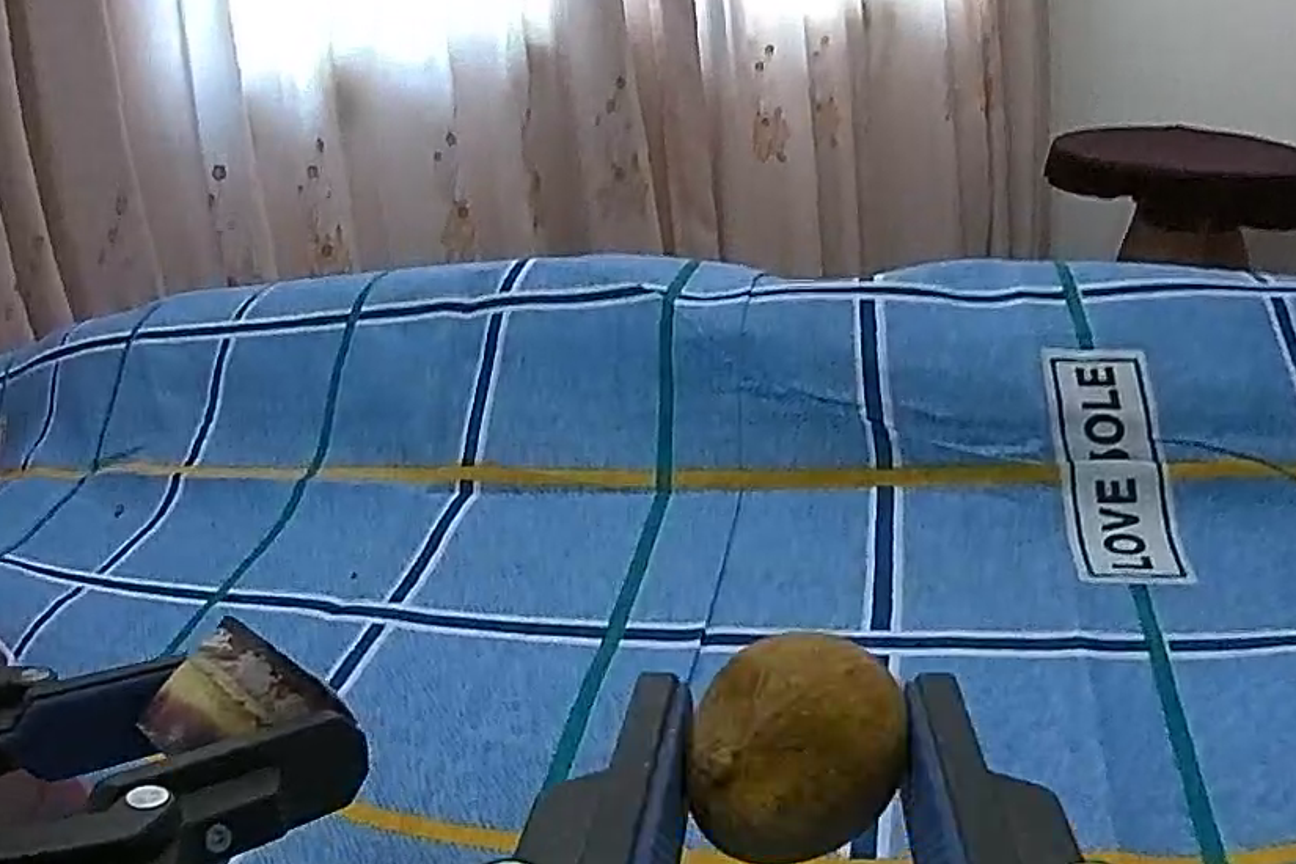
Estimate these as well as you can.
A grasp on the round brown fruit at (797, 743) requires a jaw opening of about 2.5 cm.
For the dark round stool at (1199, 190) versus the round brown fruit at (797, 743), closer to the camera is the round brown fruit.
